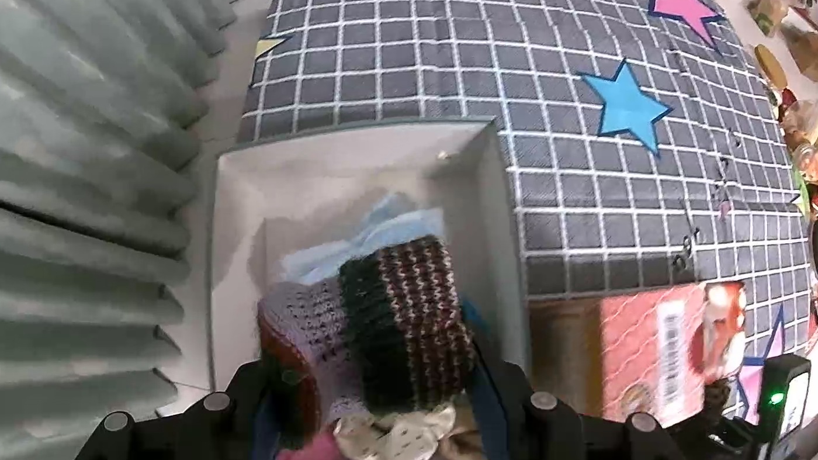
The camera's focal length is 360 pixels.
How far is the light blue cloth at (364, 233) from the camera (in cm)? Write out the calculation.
Actual span ≈ 12.3 cm
Opposite edges: (280, 263), (439, 208)
Span in pixels = √((439 - 280)² + (263 - 208)²) = 168 px
Depth = focal length · actual span / span in pixels = 360 · 12.3 / 168 = 26.4 cm
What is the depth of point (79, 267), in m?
0.55
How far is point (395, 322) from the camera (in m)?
0.10
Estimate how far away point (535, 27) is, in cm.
33.4
